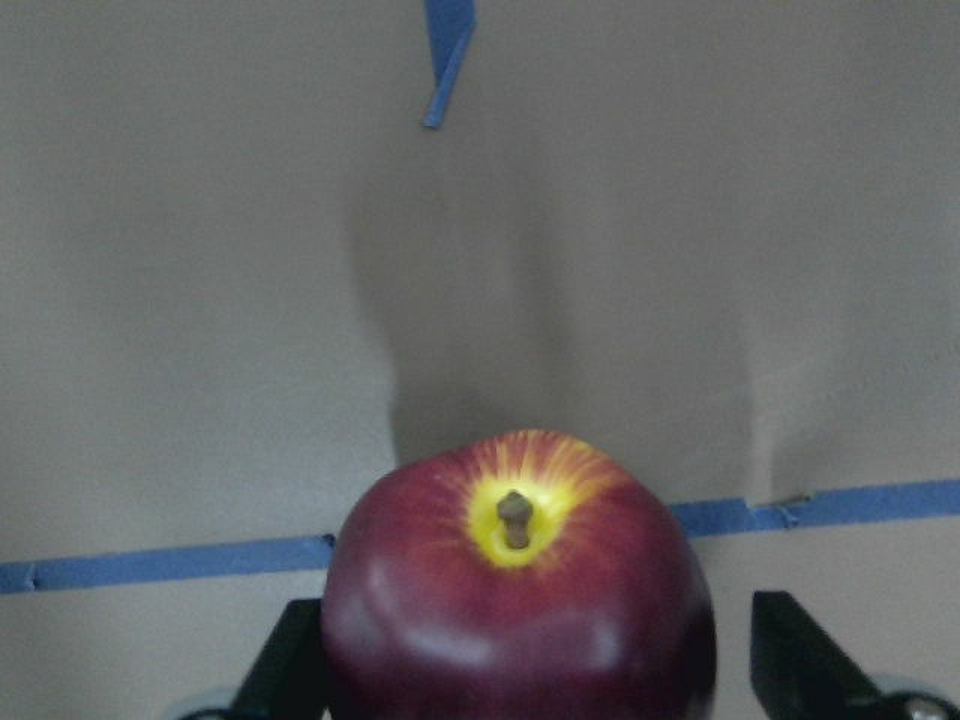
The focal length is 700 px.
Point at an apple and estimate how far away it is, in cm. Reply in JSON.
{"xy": [512, 581], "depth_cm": 12.3}
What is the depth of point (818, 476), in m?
0.16
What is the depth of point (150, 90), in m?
0.15
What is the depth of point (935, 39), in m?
0.13
